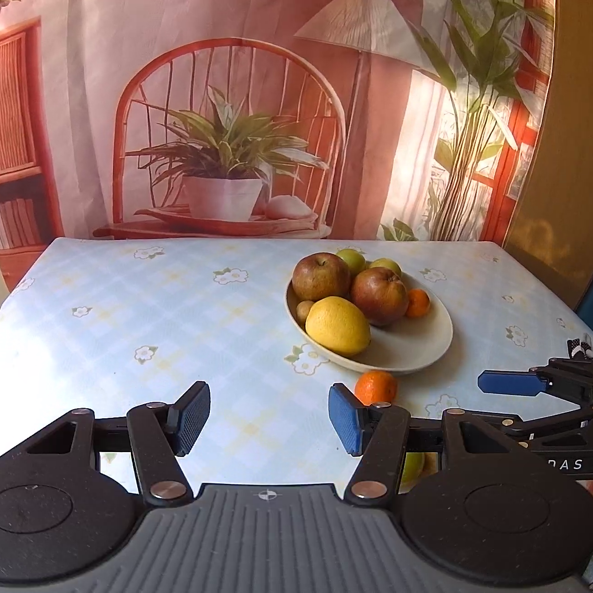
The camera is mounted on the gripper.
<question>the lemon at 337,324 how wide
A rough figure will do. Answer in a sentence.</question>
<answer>My estimate is 63 mm.</answer>
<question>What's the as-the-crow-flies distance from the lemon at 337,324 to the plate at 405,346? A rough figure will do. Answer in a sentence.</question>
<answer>That's roughly 103 mm.</answer>
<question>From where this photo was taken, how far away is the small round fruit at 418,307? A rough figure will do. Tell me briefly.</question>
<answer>371 mm from the camera.</answer>
